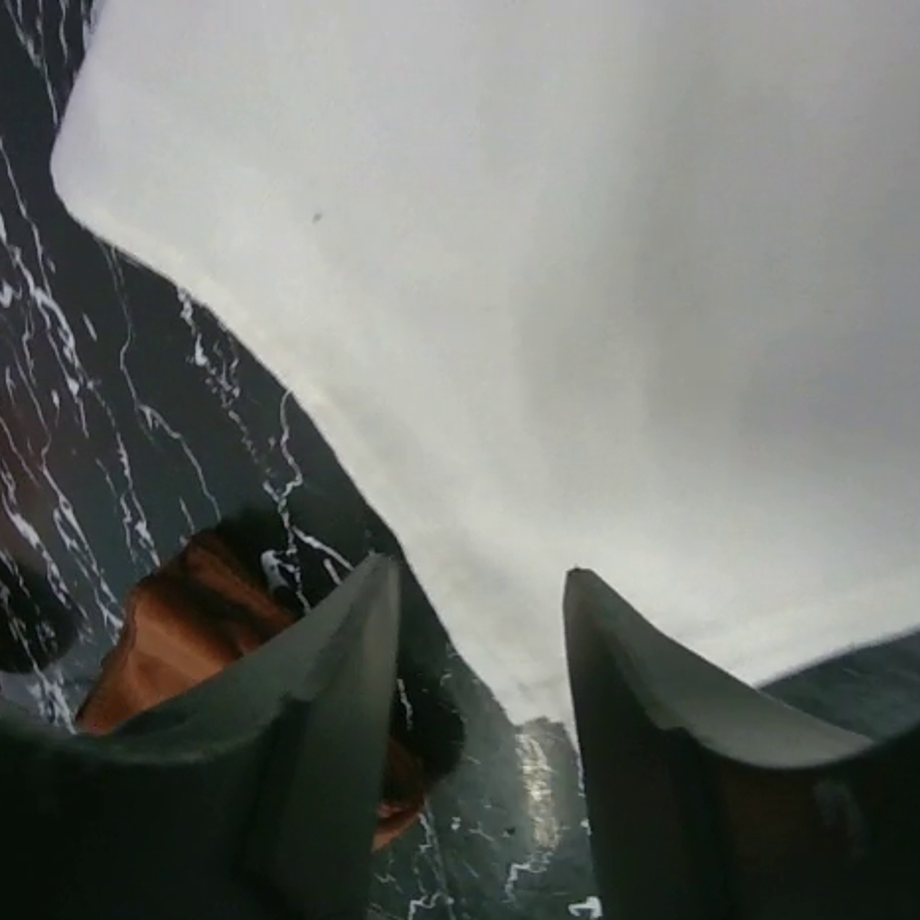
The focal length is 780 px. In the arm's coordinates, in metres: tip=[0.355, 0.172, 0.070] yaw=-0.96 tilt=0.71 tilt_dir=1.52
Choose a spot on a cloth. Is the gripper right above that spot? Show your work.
Cloth: at (701, 301)
Where the gripper would land: (610, 472)
Offset right in the image ≈ 0.019 m
Offset up in the image ≈ 0.045 m
Image right, in the arm's axes = (cos(yaw), sin(yaw)) = (cos(-0.96), sin(-0.96)) = (0.574, -0.819)
Image up, in the arm's axes = (-sin(yaw), cos(yaw)) = (0.819, 0.574)
Move = offset right × image right + offset up × image up = 0.019 × (0.574, -0.819) + 0.045 × (0.819, 0.574) = (0.048, 0.010) m
Target = tip + move = (0.355, 0.172) + (0.048, 0.010) = (0.403, 0.182) m
Distance to move = √(0.048² + 0.010²) = 0.049 m
Lined up (within 0.02 m)? 0.049 ≥ 0.02, so no
